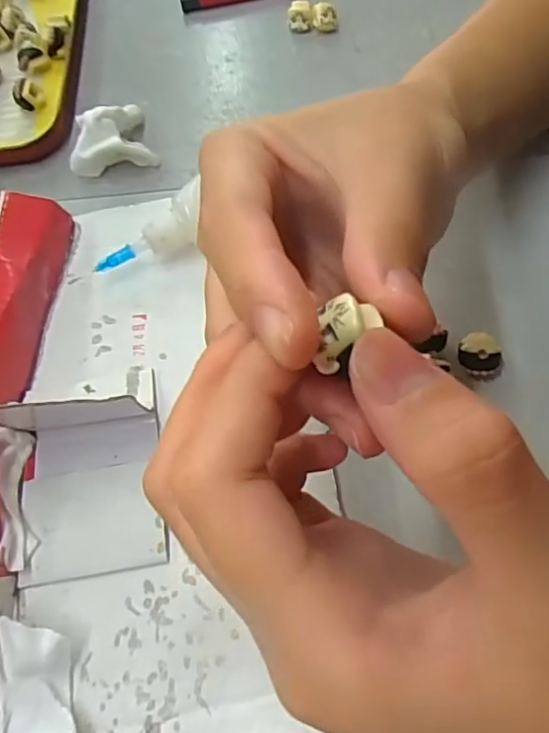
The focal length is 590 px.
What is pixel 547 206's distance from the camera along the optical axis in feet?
0.860

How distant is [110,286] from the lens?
0.868 feet

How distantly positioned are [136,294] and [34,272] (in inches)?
1.70

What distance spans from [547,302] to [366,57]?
0.181 metres

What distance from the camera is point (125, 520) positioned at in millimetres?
215

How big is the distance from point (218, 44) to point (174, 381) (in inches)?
8.68

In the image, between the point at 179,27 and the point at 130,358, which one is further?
the point at 179,27

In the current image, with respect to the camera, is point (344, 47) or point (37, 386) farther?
point (344, 47)

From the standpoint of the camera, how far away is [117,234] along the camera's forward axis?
0.911ft

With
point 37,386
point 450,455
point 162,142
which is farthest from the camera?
point 162,142

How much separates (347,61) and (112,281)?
0.618 feet

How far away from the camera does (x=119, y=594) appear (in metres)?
0.206

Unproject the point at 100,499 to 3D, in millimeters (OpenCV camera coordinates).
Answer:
(-64, 48, 219)

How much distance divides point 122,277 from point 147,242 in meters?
0.020

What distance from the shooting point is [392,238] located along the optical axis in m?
0.120

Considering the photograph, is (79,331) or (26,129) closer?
(79,331)

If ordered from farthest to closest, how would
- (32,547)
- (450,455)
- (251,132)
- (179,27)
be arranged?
(179,27)
(32,547)
(251,132)
(450,455)

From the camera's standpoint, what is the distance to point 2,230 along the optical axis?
9.89 inches

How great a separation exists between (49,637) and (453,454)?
0.507 ft

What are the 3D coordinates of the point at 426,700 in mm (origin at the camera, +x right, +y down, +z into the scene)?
(26, 56, 102)

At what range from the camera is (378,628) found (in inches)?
4.22

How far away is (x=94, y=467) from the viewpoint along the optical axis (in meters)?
0.224

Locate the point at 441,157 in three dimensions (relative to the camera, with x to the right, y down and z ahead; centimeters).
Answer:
(4.3, -5.3, 14.6)
